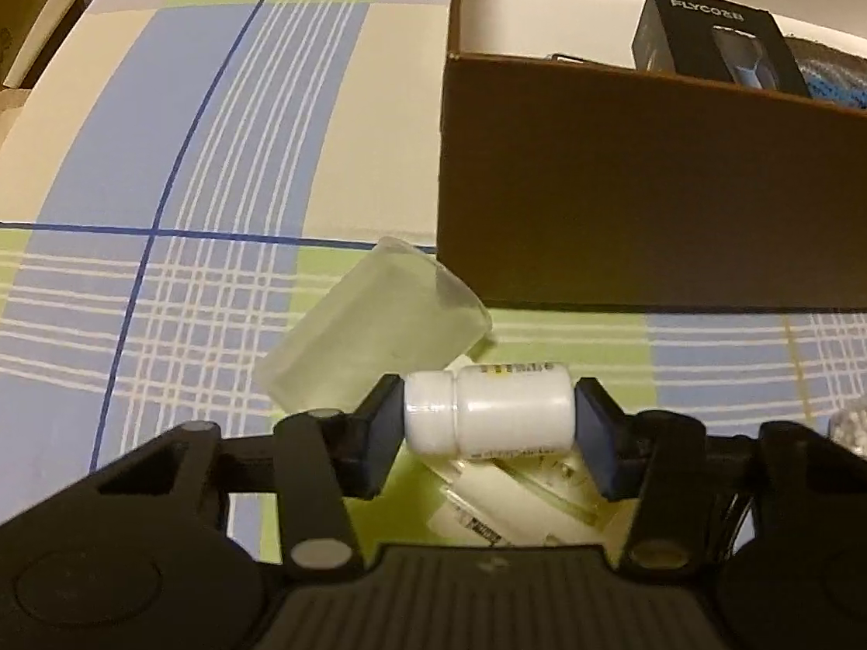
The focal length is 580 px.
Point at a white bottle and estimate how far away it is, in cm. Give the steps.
Position in the image: (480, 411)
Edge pixels: (488, 365), (490, 457)
Apparent size = sqrt((490 - 488)**2 + (457 - 365)**2) = 92 px
Physical size ~ 2.4 cm
Depth = focal length * physical size / apparent size = 580 * 2.4 / 92 = 15.1 cm
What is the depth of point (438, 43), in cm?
30.9
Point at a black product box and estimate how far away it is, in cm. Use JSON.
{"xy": [687, 33], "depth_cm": 26.4}
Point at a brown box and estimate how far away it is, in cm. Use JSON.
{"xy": [609, 187], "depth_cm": 16.4}
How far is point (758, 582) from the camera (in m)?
0.051
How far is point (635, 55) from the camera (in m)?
0.312
